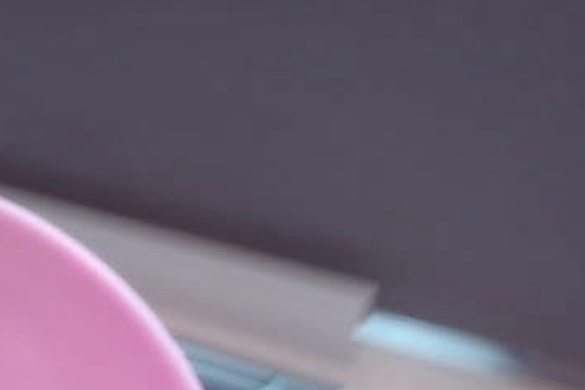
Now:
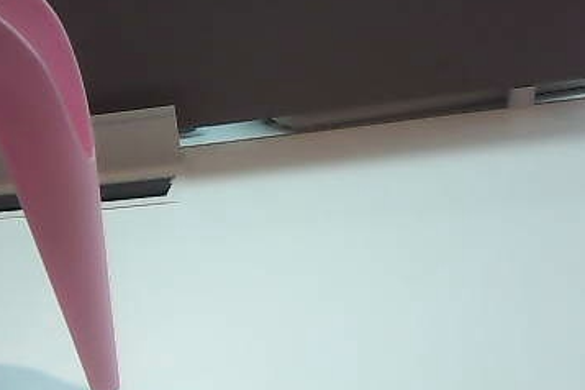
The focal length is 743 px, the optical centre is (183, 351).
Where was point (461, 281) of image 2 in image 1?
out of view
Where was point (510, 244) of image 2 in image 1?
out of view
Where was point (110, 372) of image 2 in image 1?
out of view
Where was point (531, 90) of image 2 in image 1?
out of view
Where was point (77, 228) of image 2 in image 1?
out of view
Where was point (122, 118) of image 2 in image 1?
[292, 281]
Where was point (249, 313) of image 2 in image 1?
out of view
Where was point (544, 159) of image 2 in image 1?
out of view
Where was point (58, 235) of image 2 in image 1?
out of view
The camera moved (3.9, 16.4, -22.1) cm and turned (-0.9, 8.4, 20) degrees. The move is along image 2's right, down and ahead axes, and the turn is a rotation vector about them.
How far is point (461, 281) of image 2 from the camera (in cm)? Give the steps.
In image 1: out of view, so can't triangulate
Depth by eye ~ 45.7 cm
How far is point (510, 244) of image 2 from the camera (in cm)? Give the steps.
In image 1: out of view, so can't triangulate
Depth by eye ~ 48.5 cm
